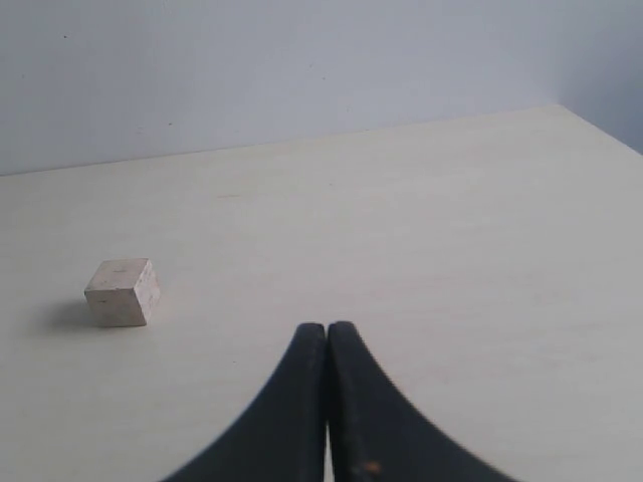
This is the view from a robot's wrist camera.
Question: What is the separation between the fingertips and the small cube near (122, 293)? (in m)
Answer: I'd put it at 0.297 m.

